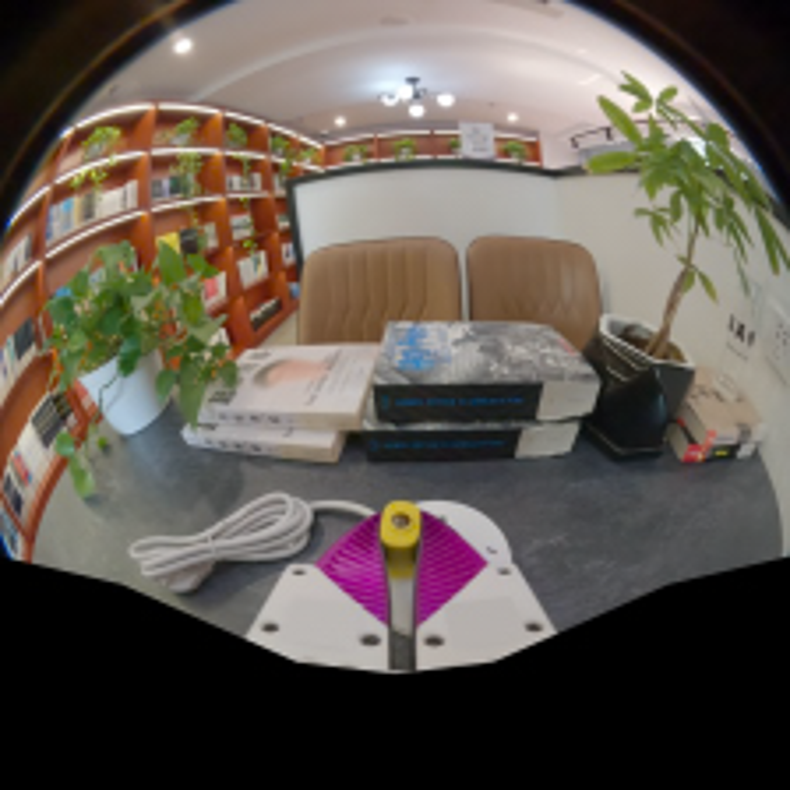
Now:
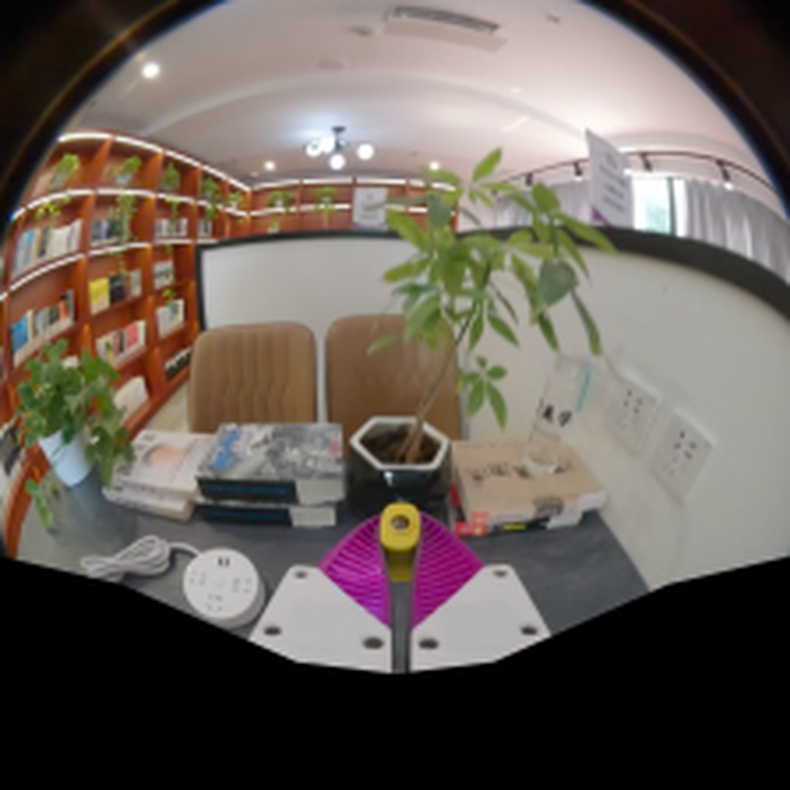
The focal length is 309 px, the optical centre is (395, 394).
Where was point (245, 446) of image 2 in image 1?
[441, 343]
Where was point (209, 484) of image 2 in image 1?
[397, 396]
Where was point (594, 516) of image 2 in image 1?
[755, 452]
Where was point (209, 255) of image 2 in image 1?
[302, 189]
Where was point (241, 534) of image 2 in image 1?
[436, 476]
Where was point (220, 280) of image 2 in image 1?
[318, 213]
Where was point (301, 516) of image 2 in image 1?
[533, 441]
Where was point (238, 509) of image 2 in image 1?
[437, 435]
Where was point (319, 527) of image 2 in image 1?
[548, 456]
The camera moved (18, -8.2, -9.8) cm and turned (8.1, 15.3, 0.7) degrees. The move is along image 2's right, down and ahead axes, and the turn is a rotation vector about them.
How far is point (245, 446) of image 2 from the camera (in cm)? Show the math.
Match in image 1: (441, 343)
Lens distortion: too large to triangulate
Depth by eye: about 40.3 cm
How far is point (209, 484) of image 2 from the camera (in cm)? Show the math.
Match in image 1: (397, 396)
Lens distortion: too large to triangulate
Depth by eye: about 33.9 cm
